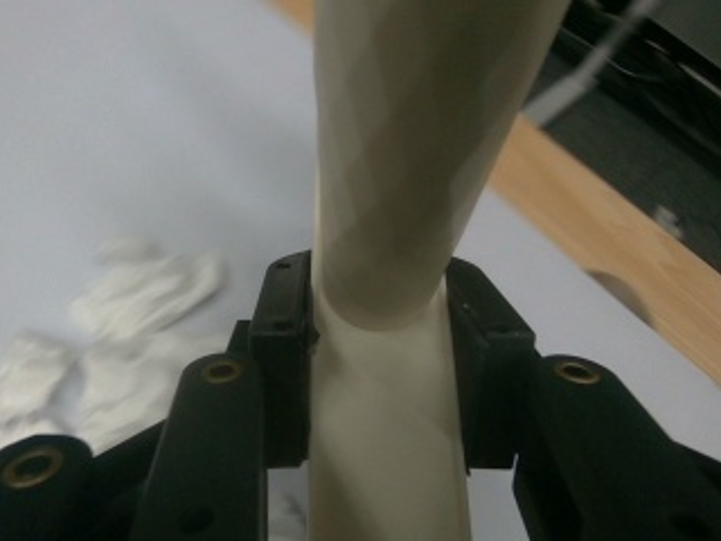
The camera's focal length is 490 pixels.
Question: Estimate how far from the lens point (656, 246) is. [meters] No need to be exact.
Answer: 0.31m from the camera.

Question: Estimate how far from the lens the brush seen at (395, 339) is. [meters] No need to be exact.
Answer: 0.09m from the camera.

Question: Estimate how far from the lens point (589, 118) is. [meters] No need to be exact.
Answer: 1.48m from the camera.

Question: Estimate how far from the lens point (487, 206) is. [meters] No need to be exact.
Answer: 0.25m from the camera.

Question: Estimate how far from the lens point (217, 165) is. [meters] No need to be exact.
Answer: 0.21m from the camera.

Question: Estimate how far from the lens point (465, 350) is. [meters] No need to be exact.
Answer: 0.08m from the camera.

